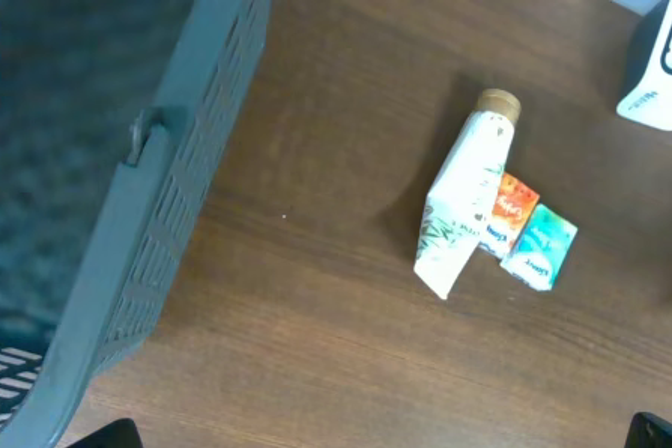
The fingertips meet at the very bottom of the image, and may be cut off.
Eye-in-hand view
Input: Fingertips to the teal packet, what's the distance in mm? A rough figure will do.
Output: 421
